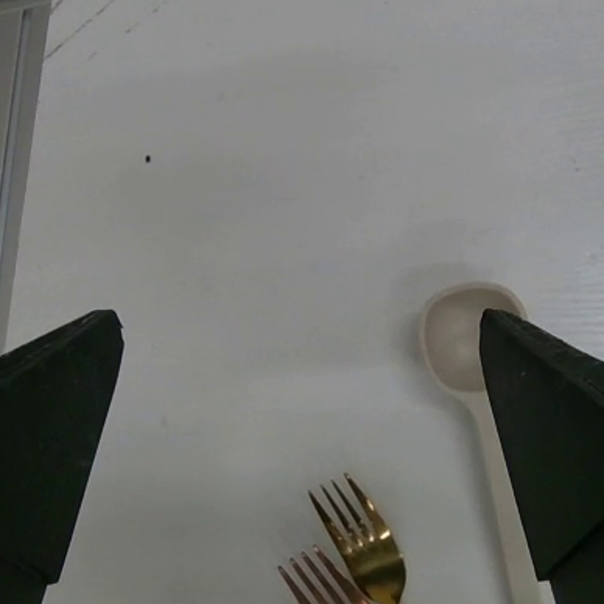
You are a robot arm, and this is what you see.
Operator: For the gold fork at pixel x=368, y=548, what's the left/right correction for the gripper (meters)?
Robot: Right 0.027 meters.
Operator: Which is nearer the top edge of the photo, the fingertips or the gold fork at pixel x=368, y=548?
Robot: The fingertips.
